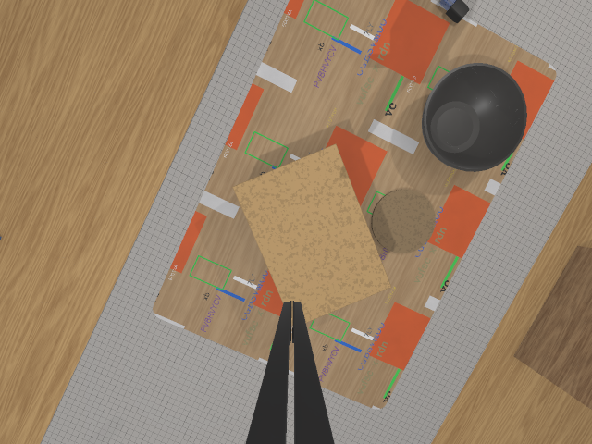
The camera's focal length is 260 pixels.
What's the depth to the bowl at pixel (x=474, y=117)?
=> 34.9 cm.
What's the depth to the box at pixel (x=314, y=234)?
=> 29.3 cm.
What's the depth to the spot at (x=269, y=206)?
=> 28.8 cm.
